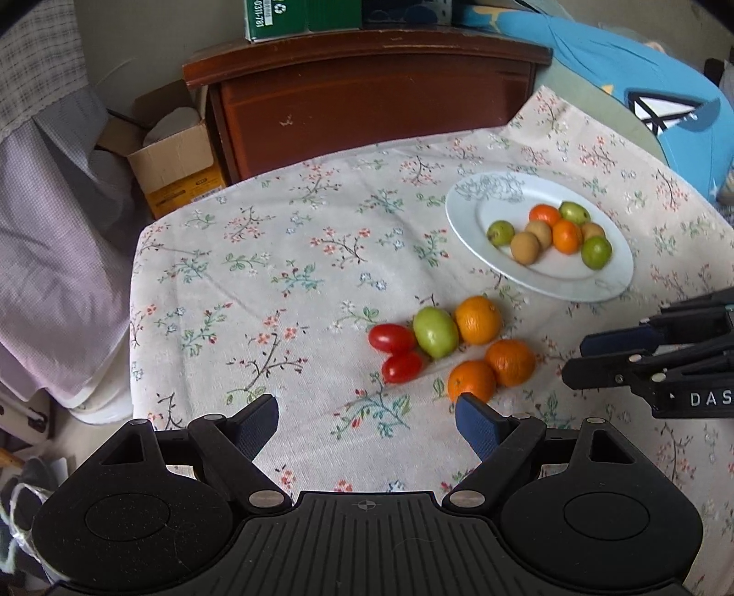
Say whether point (559, 142) is located less than 30 centimetres from the camera that shot this. Answer: no
Say whether point (431, 455) is located less than 10 centimetres from the camera that shot this. Answer: no
Say whether point (449, 98) is located less than 30 centimetres from the camera that shot this. Answer: no
Say whether point (127, 199) is located less than 30 centimetres from the camera that shot this. Answer: no
Say whether point (558, 493) is located less than 10 centimetres from the camera that shot this. Answer: yes
Say whether point (103, 430) is located less than 80 centimetres from the camera that shot this. Answer: yes
Is the gap between the camera and point (389, 225) smaller than 13 centimetres? Answer: no
Using depth, how far is point (431, 455) from point (559, 142)? Tell me briefly. Answer: That's roughly 47.1 centimetres.
